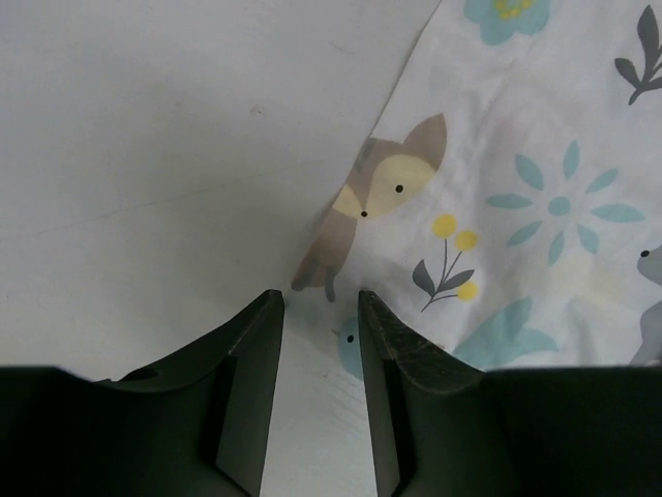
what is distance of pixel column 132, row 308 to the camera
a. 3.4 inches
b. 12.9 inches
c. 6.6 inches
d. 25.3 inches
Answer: c. 6.6 inches
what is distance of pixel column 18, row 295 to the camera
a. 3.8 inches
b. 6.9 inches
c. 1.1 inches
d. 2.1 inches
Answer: b. 6.9 inches
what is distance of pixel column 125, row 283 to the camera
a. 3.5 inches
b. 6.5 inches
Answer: b. 6.5 inches
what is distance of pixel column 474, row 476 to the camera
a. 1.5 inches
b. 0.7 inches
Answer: a. 1.5 inches
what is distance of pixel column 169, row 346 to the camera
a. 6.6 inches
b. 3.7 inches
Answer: a. 6.6 inches
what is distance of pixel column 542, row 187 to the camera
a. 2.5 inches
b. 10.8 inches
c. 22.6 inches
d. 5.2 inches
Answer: d. 5.2 inches
